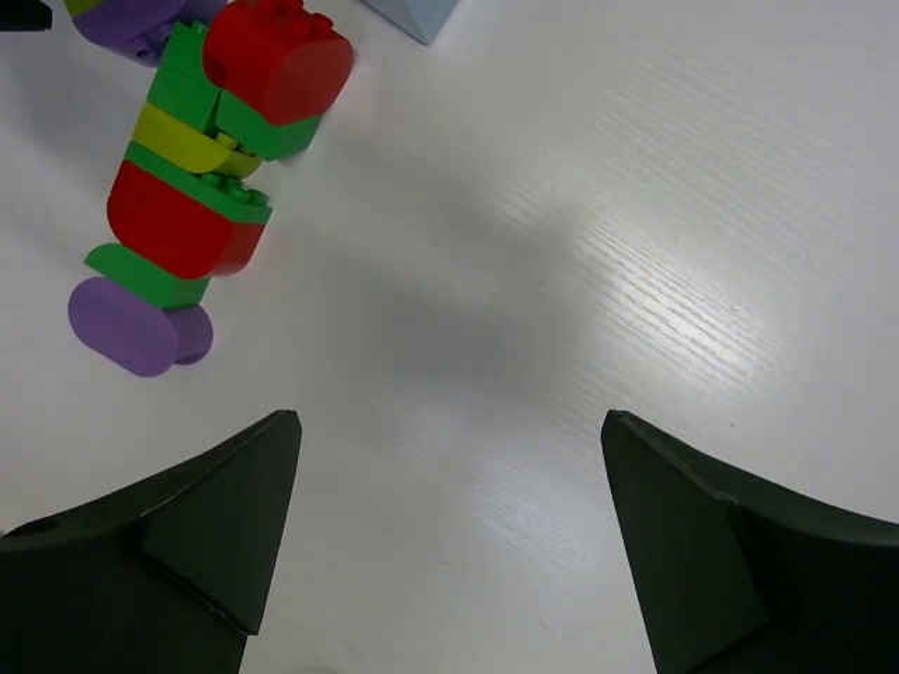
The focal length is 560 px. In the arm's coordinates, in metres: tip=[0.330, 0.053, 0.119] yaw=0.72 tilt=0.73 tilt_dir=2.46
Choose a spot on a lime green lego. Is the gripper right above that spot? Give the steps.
Lime green lego: at (114, 260)
Where the gripper would land: (492, 349)
Offset right in the picture ~ -0.185 m
Offset up in the picture ~ 0.047 m
Picture right, in the arm's axes = (cos(yaw), sin(yaw)) = (cos(0.72), sin(0.72)) = (0.752, 0.659)
Picture up, in the arm's axes = (-sin(yaw), cos(yaw)) = (-0.659, 0.752)
Move = offset right * picture right + offset up * picture up = -0.185 * (0.752, 0.659) + 0.047 * (-0.659, 0.752) = (-0.170, -0.087) m
Goal = tip + move = (0.330, 0.053) + (-0.170, -0.087) = (0.160, -0.034) m
Length of the move = sqrt((-0.170)**2 + (-0.087)**2) = 0.191 m
Lined up (within 0.02 m)? 0.191 >= 0.02, so no
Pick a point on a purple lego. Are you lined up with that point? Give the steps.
Purple lego: at (145, 337)
Where the gripper would land: (492, 349)
Offset right in the picture ~ -0.172 m
Offset up in the picture ~ 0.009 m
Picture right, in the arm's axes = (cos(yaw), sin(yaw)) = (cos(0.72), sin(0.72)) = (0.752, 0.659)
Picture up, in the arm's axes = (-sin(yaw), cos(yaw)) = (-0.659, 0.752)
Move = offset right * picture right + offset up * picture up = -0.172 * (0.752, 0.659) + 0.009 * (-0.659, 0.752) = (-0.135, -0.107) m
Goal = tip + move = (0.330, 0.053) + (-0.135, -0.107) = (0.195, -0.054) m
Length of the move = sqrt((-0.135)**2 + (-0.107)**2) = 0.172 m
Lined up (within 0.02 m)? 0.172 >= 0.02, so no
